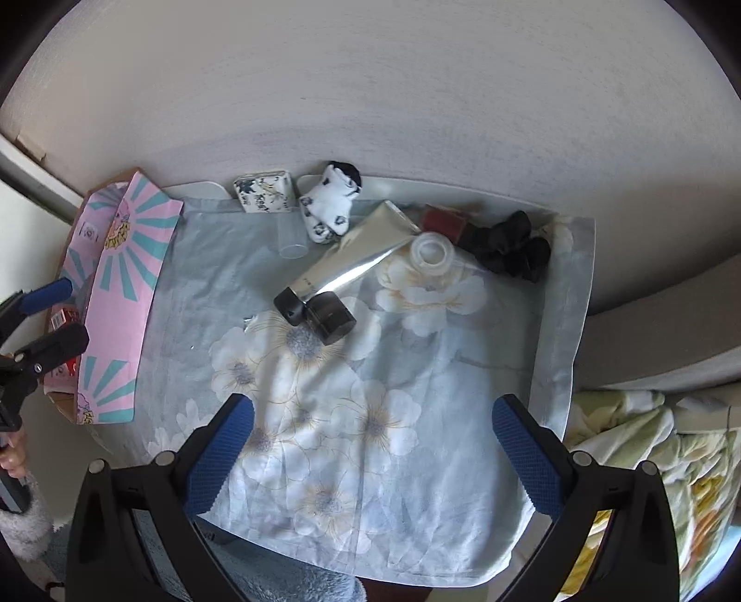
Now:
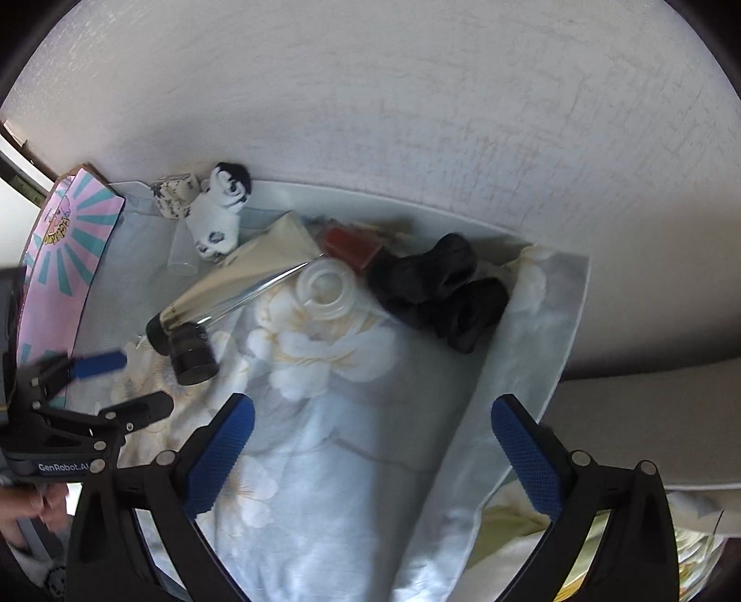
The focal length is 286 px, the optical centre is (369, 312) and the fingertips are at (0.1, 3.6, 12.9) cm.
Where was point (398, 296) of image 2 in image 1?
[493, 251]
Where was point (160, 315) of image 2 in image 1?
[290, 288]
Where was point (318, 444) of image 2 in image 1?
[448, 365]
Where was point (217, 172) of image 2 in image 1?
[333, 169]
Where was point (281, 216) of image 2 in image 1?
[378, 204]
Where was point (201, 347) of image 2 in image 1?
[341, 309]
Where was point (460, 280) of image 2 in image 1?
[525, 238]
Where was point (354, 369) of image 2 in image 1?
[462, 306]
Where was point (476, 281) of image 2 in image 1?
[532, 238]
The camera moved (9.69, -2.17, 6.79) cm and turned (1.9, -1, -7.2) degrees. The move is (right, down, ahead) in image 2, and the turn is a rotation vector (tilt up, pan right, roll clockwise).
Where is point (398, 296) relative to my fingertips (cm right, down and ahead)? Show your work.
Same point in image 1: (493, 251)
Lens distortion: too large to triangulate
Depth by eye ≈ 16.8 cm
Right of the camera = (x - centre x) · depth / focal length = (398 - 369) · 16.8 / 286 = 1.7 cm
Down from the camera = (y - centre y) · depth / focal length = (296 - 312) · 16.8 / 286 = -0.9 cm
Offset = (right, down, depth) - fingertips = (1.7, -0.9, 16.8) - (0.1, 3.6, 12.9) = (1.6, -4.5, 3.9) cm
Between the fingers? no
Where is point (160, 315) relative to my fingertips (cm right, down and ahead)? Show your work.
Same point in image 1: (290, 288)
Lens distortion: too large to triangulate
Depth by eye ≈ 17.4 cm
Right of the camera ≈ -15.8 cm
Down from the camera ≈ 0.2 cm
Offset = (right, down, depth) - fingertips = (-15.8, 0.2, 17.4) - (0.1, 3.6, 12.9) = (-15.9, -3.4, 4.5) cm
Between the fingers? no
